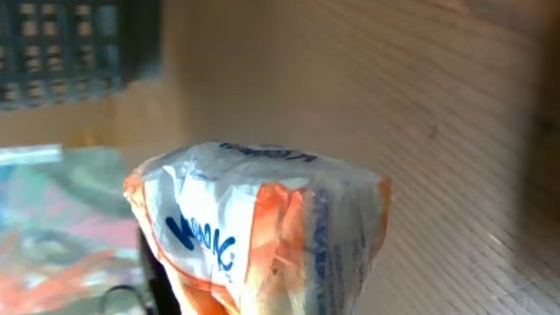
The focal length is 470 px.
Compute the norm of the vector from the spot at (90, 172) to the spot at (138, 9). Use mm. Roughly 621 millimetres
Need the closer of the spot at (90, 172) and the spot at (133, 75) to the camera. The spot at (133, 75)
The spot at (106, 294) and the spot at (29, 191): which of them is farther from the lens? The spot at (106, 294)
